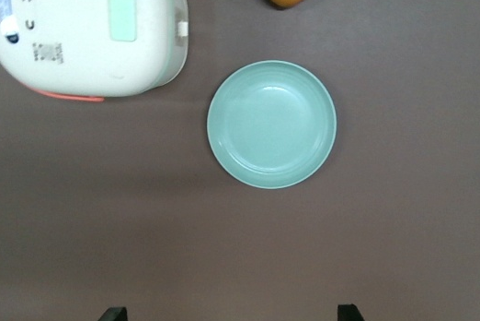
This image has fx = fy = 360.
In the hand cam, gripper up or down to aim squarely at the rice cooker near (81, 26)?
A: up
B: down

A: up

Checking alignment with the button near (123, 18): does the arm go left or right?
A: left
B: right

A: left

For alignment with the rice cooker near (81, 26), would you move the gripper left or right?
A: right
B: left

B: left

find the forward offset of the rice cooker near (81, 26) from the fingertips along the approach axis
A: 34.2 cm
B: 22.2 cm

B: 22.2 cm

